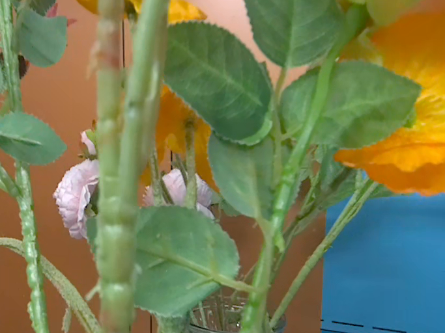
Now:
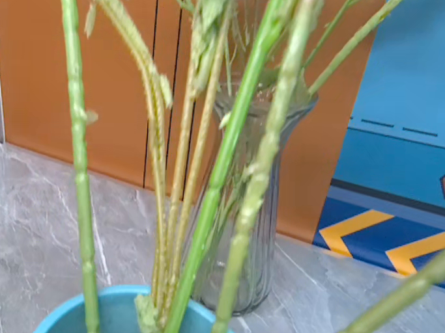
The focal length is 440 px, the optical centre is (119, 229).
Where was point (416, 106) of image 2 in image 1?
[378, 306]
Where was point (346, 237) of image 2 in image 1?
out of view
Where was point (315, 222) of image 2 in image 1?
out of view
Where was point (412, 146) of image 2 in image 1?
out of view
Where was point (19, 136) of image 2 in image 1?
out of view
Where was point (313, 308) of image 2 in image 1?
out of view
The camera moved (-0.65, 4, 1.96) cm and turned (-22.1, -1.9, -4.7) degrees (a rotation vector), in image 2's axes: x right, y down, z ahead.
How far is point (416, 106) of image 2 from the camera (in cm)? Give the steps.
In image 1: (378, 306)
Lens distortion: small, but non-square pixels can throw off triangulation
Estimated depth ≈ 49.5 cm
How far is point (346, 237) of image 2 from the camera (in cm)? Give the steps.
In image 1: out of view, so can't triangulate
Estimated depth ≈ 59.6 cm
